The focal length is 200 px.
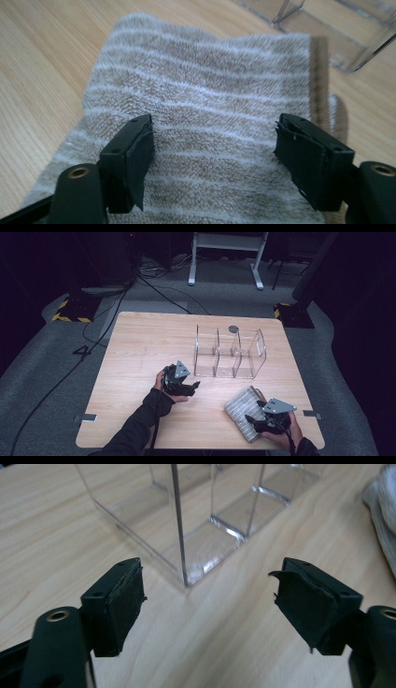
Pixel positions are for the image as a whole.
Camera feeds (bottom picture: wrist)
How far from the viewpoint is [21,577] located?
178 millimetres

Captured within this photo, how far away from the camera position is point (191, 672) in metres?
0.132

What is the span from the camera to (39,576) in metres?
0.178

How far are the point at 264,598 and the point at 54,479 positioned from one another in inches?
12.09

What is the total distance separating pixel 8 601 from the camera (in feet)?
0.538

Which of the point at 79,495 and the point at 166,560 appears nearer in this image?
the point at 166,560

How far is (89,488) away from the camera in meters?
0.256

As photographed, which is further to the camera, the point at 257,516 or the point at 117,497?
the point at 117,497

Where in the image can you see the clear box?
[196,520]

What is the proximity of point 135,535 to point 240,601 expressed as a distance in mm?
124

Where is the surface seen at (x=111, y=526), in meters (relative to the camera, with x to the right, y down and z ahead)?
(-0.092, -0.053, 0.214)

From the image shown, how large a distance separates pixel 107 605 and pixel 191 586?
0.103 m

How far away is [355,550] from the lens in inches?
7.41

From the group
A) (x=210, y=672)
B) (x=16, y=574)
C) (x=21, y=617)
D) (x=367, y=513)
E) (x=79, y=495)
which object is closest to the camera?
(x=210, y=672)

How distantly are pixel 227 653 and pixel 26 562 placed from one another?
0.649 feet

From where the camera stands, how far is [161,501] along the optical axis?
0.776 feet

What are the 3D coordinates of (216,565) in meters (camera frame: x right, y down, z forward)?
(0.016, -0.010, 0.181)

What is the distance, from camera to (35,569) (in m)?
0.182
